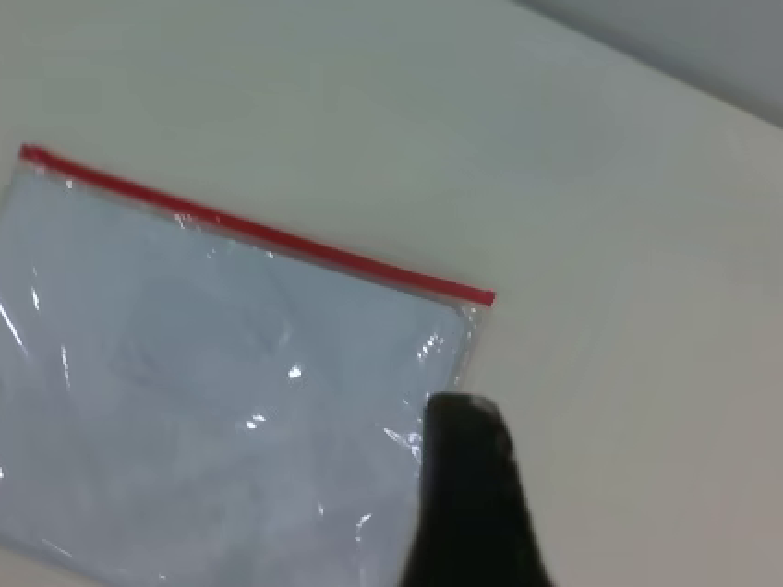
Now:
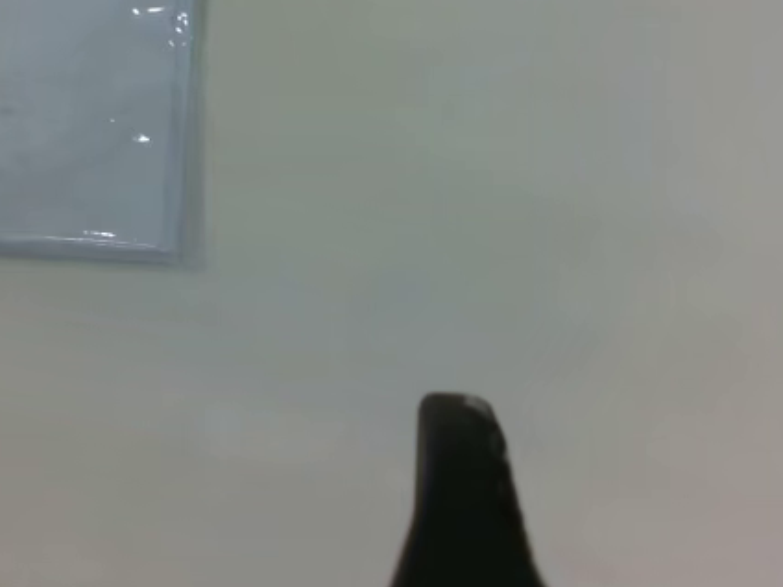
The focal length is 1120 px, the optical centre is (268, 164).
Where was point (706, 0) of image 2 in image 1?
out of view
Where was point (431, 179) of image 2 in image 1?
out of view
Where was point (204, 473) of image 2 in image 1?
out of view
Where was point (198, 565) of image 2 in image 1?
out of view
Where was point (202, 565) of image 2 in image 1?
out of view
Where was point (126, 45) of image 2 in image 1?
[360, 459]
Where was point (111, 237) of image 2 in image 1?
out of view
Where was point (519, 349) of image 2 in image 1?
out of view
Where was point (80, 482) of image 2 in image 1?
out of view
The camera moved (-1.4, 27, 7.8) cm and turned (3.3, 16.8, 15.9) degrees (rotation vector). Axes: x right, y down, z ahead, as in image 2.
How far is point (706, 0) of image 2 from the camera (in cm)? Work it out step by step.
Same point in image 1: out of view, so can't triangulate
Depth by eye ≈ 61.4 cm
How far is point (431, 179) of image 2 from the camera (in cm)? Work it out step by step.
Same point in image 1: out of view, so can't triangulate
Depth by eye ≈ 53.6 cm
